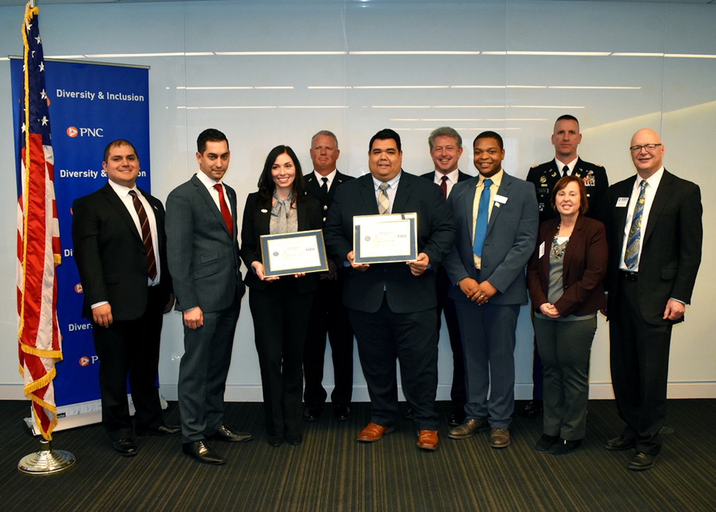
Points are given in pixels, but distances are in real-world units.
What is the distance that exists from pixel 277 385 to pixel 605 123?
325 centimetres

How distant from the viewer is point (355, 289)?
302 centimetres

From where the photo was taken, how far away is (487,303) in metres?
3.11

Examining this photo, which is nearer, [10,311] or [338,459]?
[338,459]

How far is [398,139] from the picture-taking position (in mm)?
3002

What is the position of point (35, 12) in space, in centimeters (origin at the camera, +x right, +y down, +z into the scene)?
(-184, -139, 286)

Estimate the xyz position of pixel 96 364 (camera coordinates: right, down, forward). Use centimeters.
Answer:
(-191, 79, 366)

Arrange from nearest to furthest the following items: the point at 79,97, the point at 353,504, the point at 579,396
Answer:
the point at 353,504, the point at 579,396, the point at 79,97

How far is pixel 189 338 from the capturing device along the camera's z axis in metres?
2.90

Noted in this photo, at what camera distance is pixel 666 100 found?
13.2 ft

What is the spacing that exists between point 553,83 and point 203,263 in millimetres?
3066

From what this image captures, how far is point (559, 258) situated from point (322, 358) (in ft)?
5.77

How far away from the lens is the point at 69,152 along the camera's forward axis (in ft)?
11.4

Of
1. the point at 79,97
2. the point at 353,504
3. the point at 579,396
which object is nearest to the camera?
the point at 353,504

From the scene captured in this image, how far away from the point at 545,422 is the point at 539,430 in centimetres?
34

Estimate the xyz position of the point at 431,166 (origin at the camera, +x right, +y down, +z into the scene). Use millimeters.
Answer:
(595, -728, 4078)

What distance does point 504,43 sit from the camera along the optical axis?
3988 millimetres

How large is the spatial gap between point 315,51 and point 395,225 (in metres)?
1.96

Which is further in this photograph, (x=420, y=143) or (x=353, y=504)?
(x=420, y=143)

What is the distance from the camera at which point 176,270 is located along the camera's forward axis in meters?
2.78

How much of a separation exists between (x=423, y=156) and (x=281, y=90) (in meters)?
1.25

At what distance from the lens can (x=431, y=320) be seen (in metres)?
3.03

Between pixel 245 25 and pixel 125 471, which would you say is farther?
pixel 245 25
